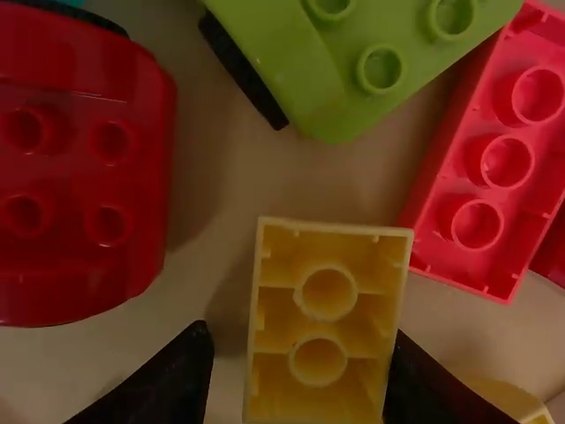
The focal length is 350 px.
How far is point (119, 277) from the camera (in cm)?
7.2
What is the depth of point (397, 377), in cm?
7.5
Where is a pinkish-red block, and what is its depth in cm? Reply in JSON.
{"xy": [485, 222], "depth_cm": 8.7}
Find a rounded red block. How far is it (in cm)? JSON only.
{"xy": [80, 256], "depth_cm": 6.7}
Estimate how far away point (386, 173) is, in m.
0.092
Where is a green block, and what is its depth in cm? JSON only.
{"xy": [309, 88], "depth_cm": 6.2}
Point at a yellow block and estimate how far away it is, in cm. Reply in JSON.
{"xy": [322, 286], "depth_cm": 8.1}
